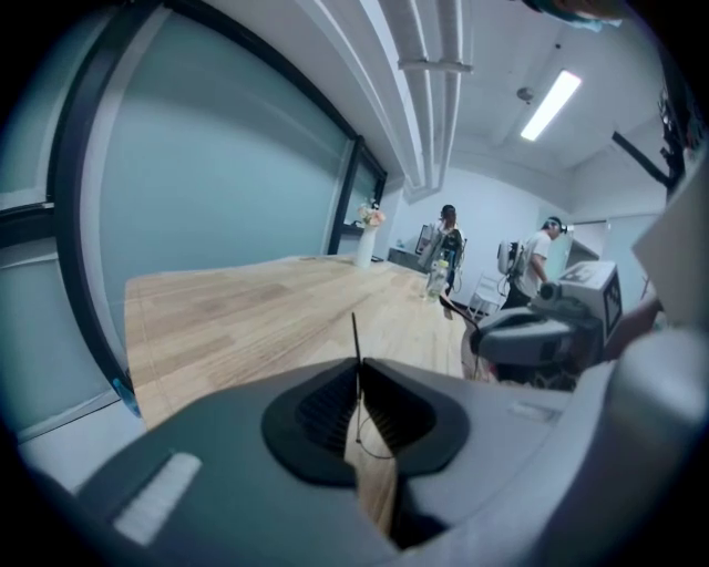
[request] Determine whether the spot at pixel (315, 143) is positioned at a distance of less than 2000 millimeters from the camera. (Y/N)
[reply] Y
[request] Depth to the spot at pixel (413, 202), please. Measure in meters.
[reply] Somewhere near 2.835 meters.
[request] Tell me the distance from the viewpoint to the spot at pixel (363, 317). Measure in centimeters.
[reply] 34.4 centimeters, roughly.
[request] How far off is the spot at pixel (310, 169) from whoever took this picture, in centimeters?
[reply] It's about 97.0 centimeters away.
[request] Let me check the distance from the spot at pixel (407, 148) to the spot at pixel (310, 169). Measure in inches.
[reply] My estimate is 45.2 inches.
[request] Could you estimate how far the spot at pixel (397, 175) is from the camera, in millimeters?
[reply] Estimated at 1986 millimeters.
